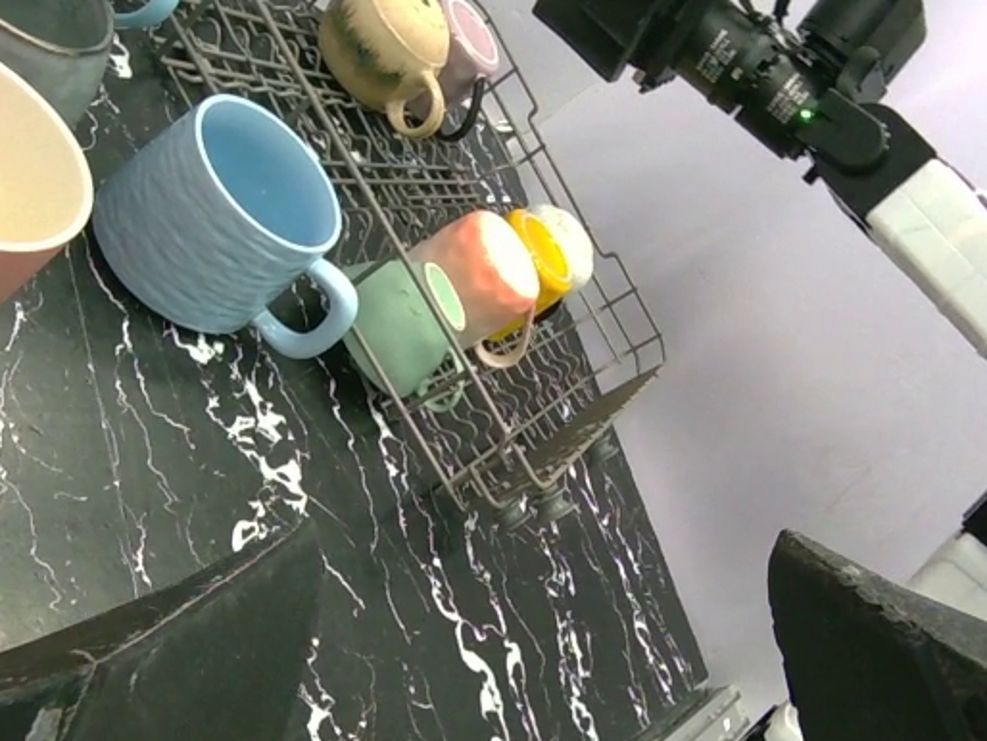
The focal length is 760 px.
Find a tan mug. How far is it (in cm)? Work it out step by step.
Pixel: (383, 39)
Edges: (323, 60), (446, 60)
Apparent span = 446 − 323 = 123 px
Actual span ≈ 10.2 cm
Depth = focal length × actual span / apparent span = 760 × 10.2 / 123 = 63.0 cm
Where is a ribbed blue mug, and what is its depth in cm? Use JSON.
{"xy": [208, 223], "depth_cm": 35.5}
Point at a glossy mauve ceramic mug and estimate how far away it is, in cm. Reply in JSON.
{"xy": [20, 175], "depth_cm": 26.7}
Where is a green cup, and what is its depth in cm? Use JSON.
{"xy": [408, 342], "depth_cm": 47.9}
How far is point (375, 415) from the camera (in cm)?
51.6
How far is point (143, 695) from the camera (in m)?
0.085
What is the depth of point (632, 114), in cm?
92.4
